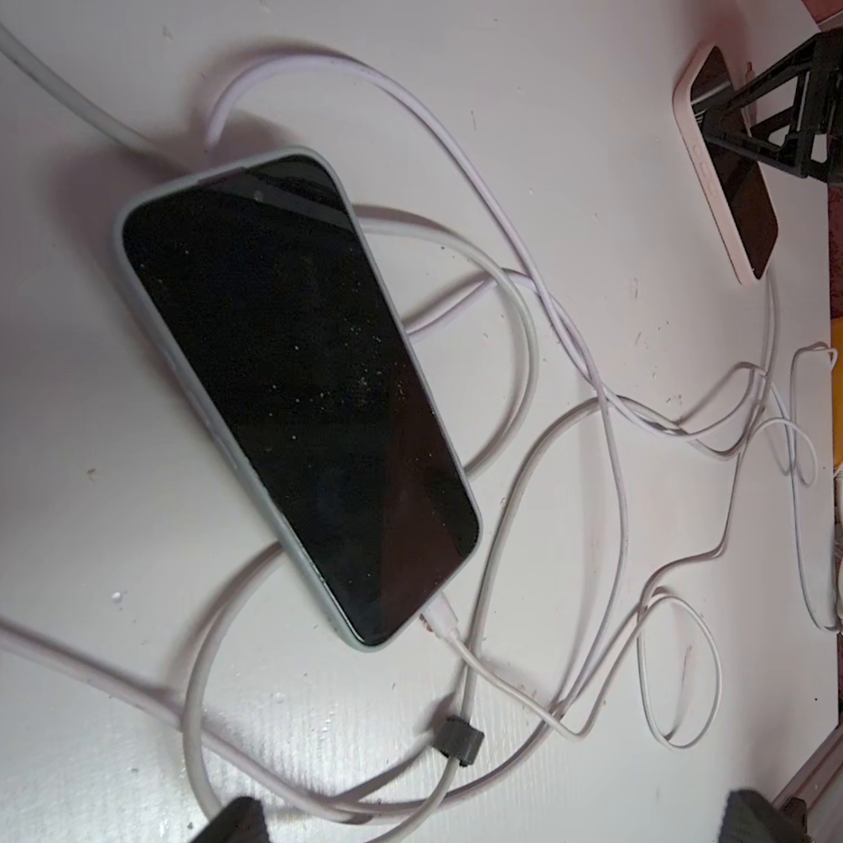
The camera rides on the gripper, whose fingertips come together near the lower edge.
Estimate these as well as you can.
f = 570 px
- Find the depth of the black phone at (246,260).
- approximately 16.9 cm
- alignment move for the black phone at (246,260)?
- left: 7.5 cm; up: 7.1 cm
